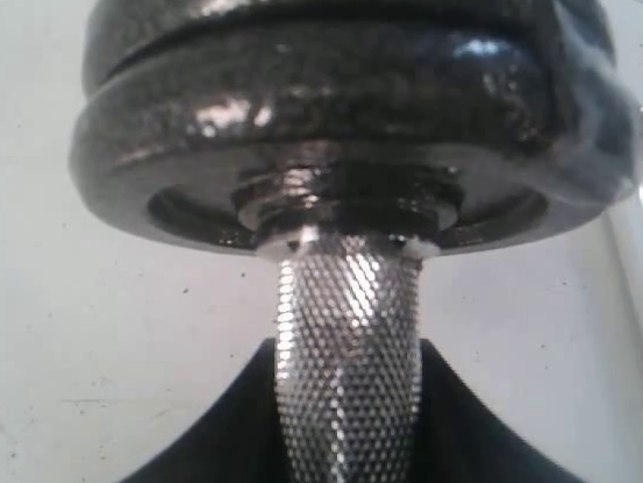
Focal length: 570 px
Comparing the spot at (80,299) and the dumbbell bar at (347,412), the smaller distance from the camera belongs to the dumbbell bar at (347,412).
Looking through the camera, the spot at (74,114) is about 7.4 inches away.
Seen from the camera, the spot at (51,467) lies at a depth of 5.8 inches.
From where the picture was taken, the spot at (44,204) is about 6.9 inches away.
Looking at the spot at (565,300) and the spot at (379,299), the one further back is the spot at (565,300).
